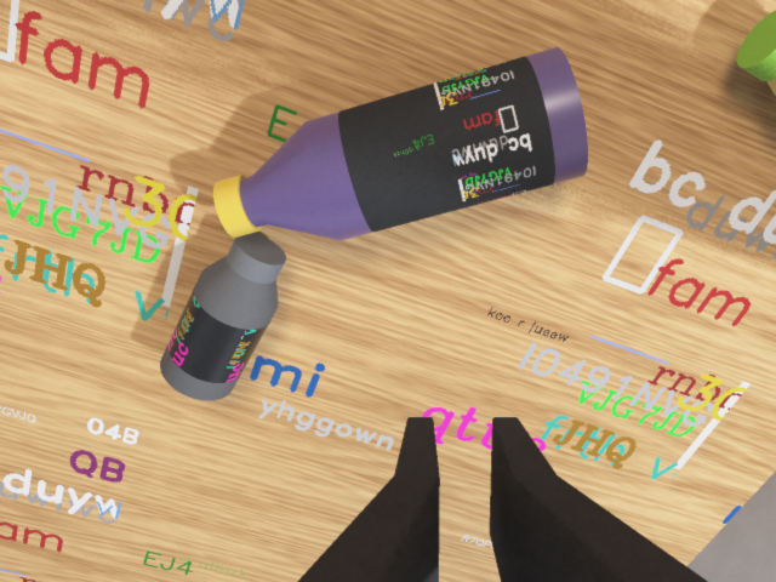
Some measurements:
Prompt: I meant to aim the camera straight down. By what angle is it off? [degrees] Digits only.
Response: 28

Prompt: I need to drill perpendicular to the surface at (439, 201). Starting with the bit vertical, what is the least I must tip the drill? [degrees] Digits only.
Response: 34

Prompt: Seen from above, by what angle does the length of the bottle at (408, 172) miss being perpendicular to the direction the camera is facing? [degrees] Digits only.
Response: 16

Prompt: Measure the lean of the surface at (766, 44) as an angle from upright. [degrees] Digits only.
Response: 0

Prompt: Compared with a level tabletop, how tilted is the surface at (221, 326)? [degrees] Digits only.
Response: 1

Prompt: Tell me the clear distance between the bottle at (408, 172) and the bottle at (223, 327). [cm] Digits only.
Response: 0.5

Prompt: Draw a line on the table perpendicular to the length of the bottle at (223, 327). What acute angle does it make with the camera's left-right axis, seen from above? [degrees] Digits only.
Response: 29

